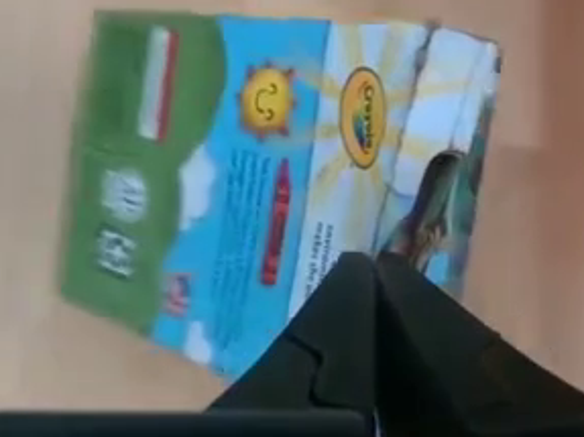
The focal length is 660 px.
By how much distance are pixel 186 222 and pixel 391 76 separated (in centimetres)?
5.9

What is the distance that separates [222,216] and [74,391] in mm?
85

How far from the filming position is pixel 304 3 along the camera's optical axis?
197 millimetres

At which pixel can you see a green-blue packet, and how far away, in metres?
[273,183], 0.126 metres

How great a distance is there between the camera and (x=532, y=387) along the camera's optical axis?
6.5 centimetres

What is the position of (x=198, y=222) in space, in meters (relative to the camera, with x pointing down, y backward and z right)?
(0.001, -0.141, -0.020)

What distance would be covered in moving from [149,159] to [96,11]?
0.068 m

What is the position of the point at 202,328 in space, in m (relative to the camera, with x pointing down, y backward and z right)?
(0.022, -0.139, -0.018)

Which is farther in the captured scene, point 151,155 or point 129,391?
point 129,391

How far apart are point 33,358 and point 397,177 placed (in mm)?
130

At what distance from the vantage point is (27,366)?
0.620 feet

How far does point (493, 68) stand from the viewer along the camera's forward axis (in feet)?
0.350

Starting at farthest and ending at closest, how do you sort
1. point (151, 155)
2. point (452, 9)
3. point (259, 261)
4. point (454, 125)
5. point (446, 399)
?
point (452, 9)
point (151, 155)
point (259, 261)
point (454, 125)
point (446, 399)

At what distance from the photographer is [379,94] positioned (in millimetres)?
108

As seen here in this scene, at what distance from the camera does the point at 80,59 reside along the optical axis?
0.639 feet

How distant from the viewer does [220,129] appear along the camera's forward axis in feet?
0.451

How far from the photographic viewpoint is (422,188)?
107mm

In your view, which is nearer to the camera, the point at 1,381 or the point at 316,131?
the point at 316,131
